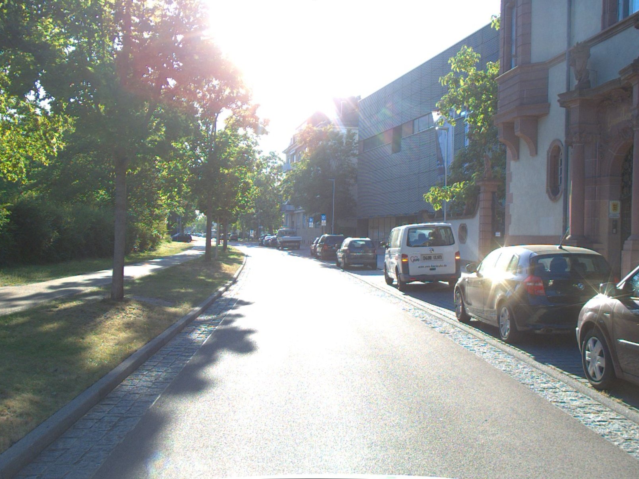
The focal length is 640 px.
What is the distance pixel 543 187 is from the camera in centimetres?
2091

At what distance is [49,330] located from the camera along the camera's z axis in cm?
879

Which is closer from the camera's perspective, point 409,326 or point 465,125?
point 409,326

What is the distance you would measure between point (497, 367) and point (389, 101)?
55104 millimetres

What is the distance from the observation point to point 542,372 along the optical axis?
7.63 meters

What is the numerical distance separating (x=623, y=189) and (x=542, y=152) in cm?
387

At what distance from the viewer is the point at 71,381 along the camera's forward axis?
6.04 meters

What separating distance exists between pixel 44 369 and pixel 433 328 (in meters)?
6.57

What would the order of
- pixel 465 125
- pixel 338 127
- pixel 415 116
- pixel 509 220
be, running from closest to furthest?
pixel 509 220
pixel 465 125
pixel 415 116
pixel 338 127

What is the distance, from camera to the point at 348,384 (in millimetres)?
6602

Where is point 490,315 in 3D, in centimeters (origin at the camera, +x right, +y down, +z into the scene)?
(282, 119, 1068)

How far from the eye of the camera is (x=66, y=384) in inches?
242

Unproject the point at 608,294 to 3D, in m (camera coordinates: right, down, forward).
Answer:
(3.05, 0.56, 6.85)

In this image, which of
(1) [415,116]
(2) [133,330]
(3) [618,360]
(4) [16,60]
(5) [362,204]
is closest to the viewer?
(3) [618,360]

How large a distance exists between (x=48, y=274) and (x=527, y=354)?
1467 centimetres

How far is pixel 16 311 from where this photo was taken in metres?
10.5

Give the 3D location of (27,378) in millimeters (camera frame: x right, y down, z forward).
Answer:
(-2764, 1251, 6071)

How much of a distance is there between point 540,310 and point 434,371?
2.67m

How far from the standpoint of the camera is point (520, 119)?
834 inches

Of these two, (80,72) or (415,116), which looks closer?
(80,72)

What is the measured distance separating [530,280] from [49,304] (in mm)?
8154

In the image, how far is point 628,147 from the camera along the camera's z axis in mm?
16979

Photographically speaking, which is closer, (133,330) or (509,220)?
(133,330)
